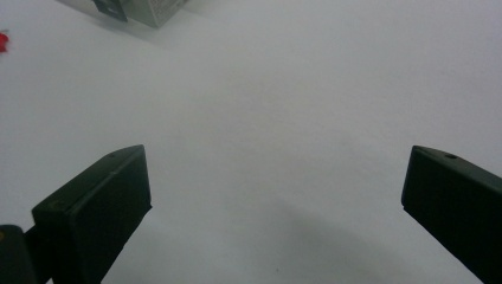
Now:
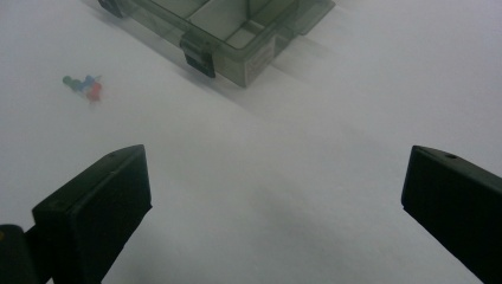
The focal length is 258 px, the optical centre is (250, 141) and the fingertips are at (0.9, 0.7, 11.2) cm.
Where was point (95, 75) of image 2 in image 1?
[2, 28]
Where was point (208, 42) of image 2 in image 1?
out of view
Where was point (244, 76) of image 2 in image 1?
[152, 15]
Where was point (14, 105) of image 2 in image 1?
out of view
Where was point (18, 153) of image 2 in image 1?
out of view
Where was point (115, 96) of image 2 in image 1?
[24, 46]
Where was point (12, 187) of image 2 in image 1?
out of view
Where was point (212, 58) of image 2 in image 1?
[119, 1]
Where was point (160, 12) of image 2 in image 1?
out of view
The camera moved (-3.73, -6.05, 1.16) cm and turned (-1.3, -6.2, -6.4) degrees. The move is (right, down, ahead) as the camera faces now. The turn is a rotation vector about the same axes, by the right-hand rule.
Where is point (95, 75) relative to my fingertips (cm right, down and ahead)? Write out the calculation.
Same point in image 1: (2, 28)
Lens distortion: small
With the camera's turn undone = (2, 28) rotated by (1.3, 6.2, 6.4) degrees = (61, 8)
Disparity in y = 8 - 75 = -67 px
Pixels from centre = 8 - 141 = -133 px
Depth = (focal length * move down - pixels from centre * move ahead) / disparity = (258 * (-6.05) - (-133) * 1.16) / (-67) = (-1560.9 - (-154.28)) / (-67) = -1406.62 / (-67) = 21.0 cm
Right of the camera ≈ -12.8 cm
Down from the camera ≈ -5.5 cm
From the fingertips = (right, down, depth) - fingertips = (-12.8, -5.5, 21.0) - (0.9, 0.7, 11.2) = (-13.7, -6.2, 9.8) cm
Would the fingertips close on that exact spot? no
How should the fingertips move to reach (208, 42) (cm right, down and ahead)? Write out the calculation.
Same point in image 1: out of view, so can't triangulate
Estimated depth ≈ 17.1 cm
Right of the camera = (x - centre x) * depth / focal length = (208 - 250) * 17.1 / 258 = -2.8 cm
Down from the camera = (y - centre y) * depth / focal length = (42 - 141) * 17.1 / 258 = -6.6 cm
From the fingertips = (right, down, depth) - fingertips = (-2.8, -6.6, 17.1) - (0.9, 0.7, 11.2) = (-3.7, -7.3, 5.9) cm
Would the fingertips close on that exact spot? no
